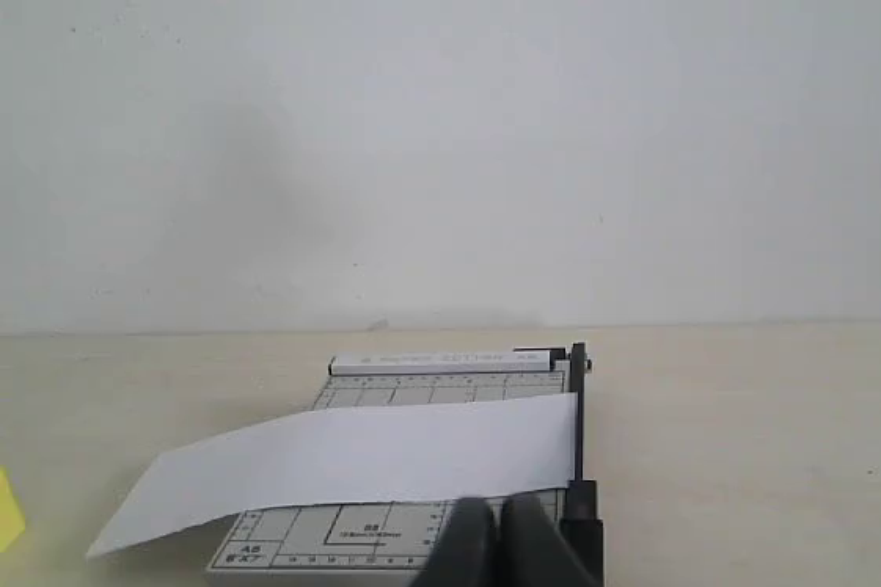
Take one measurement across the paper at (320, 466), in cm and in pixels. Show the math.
Physical span: about 27.5 cm
Endpoints: (129, 494), (573, 429)
Span in the image = sqrt((573 - 129)^2 + (494 - 429)^2) = 449 px
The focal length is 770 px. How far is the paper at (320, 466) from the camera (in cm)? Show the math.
Distance from the camera = focal length * physical span / span in the image = 770 * 27.5 / 449 = 47.2 cm
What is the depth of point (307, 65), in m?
0.629
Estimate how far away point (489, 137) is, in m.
0.636
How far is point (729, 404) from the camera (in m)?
0.561
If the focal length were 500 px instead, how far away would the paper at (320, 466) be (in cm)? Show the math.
Distance from the camera = focal length * physical span / span in the image = 500 * 27.5 / 449 = 30.6 cm
